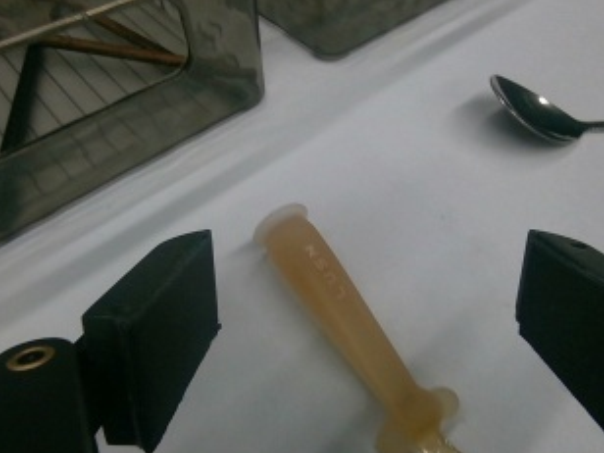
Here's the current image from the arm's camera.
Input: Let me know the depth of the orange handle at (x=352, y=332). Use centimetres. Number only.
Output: 12.5
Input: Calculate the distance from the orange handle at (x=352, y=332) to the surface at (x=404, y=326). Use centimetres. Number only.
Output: 2.4
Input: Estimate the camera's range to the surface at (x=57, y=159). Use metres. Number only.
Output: 0.150
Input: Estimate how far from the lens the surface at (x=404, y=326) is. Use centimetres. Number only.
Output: 13.9
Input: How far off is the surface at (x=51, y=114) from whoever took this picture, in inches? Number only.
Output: 7.6
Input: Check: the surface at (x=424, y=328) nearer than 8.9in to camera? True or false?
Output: True.
